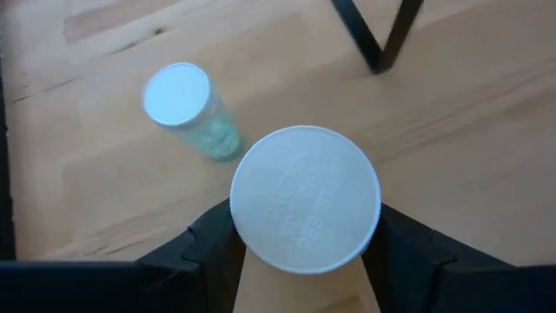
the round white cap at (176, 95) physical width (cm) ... 3
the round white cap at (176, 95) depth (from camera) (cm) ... 11
